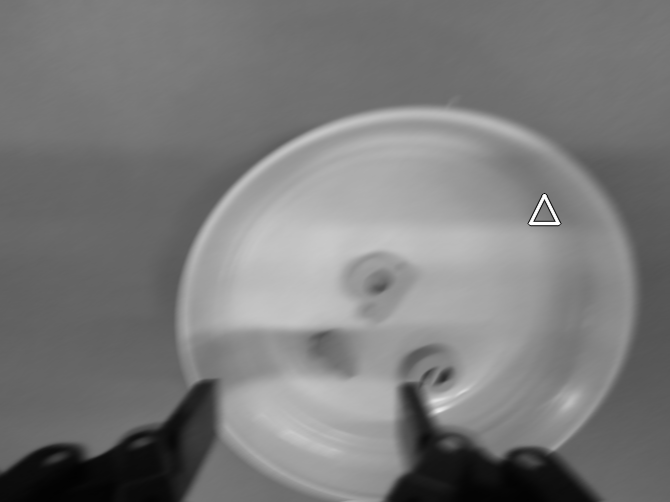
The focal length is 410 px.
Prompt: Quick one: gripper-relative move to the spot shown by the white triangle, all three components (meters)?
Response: 0.100 meters to the right, 0.077 meters up and 0.018 meters forward, gripper frame.

